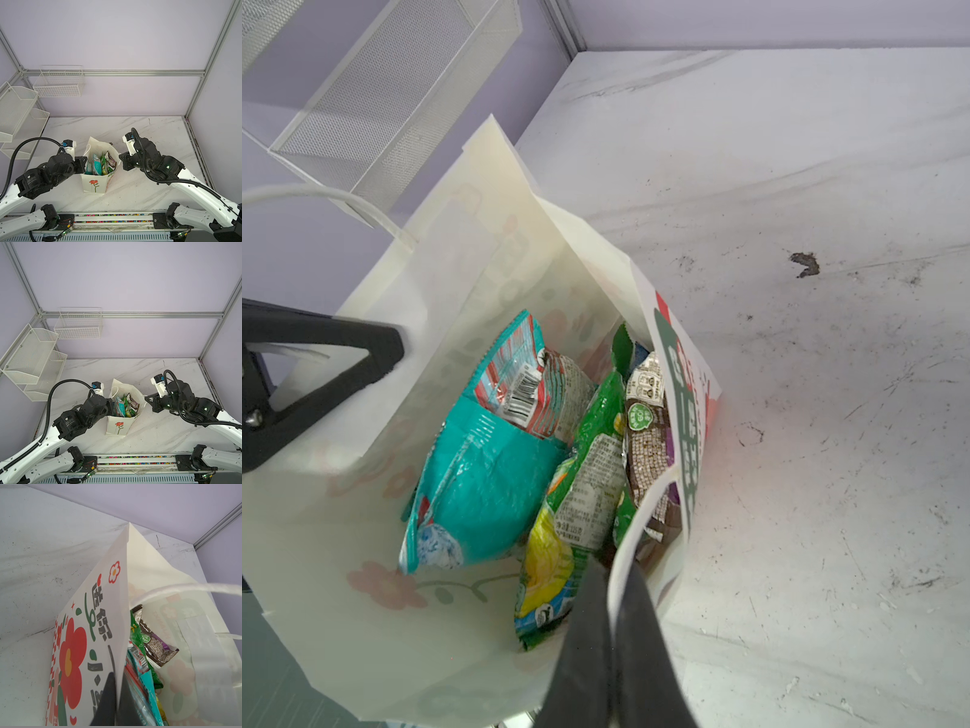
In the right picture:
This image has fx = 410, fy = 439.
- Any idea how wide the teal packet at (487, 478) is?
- 6.3 centimetres.
